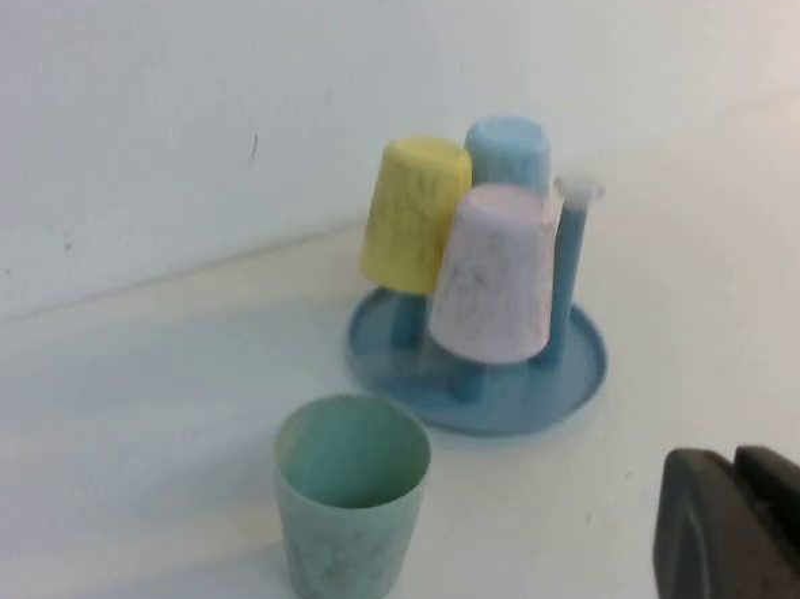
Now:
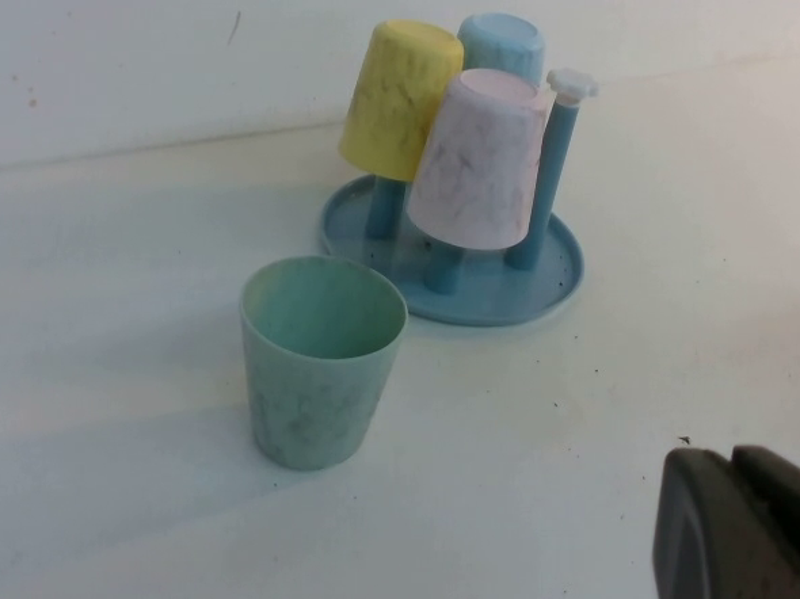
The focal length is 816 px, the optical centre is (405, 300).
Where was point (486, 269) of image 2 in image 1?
[511, 372]
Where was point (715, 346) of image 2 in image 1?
[749, 436]
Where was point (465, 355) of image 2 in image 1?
[497, 467]
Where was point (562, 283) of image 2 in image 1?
[587, 379]
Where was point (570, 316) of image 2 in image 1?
[599, 415]
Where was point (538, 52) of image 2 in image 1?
[544, 153]
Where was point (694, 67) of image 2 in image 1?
[706, 130]
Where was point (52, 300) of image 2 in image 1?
[91, 440]
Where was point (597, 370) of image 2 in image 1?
[630, 473]
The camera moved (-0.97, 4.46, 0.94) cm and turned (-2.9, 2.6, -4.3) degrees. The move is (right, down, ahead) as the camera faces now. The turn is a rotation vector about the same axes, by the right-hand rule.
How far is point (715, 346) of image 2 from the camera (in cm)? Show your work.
Match in image 1: (749, 436)
Lens distortion: small
With the camera's turn undone = (749, 436) rotated by (2.9, -2.6, 4.3) degrees = (694, 415)
Disparity in y = 415 - 346 = 69 px
Pixels from centre = 415 - 300 = 115 px
Depth = (focal length · move down - pixels from centre · move ahead) / disparity = (816 · 4.46 - 115 · 0.94) / 69 = (3639.36 - 108.1) / 69 = 3531.26 / 69 = 51.2 cm
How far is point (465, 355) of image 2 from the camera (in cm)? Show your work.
Match in image 1: (497, 467)
Lens distortion: small
With the camera's turn undone = (497, 467) rotated by (2.9, -2.6, 4.3) degrees = (448, 429)
Disparity in y = 429 - 355 = 74 px
Pixels from centre = 429 - 300 = 129 px
Depth = (focal length · move down - pixels from centre · move ahead) / disparity = (816 · 4.46 - 129 · 0.94) / 74 = (3639.36 - 121.26) / 74 = 3518.1 / 74 = 47.5 cm
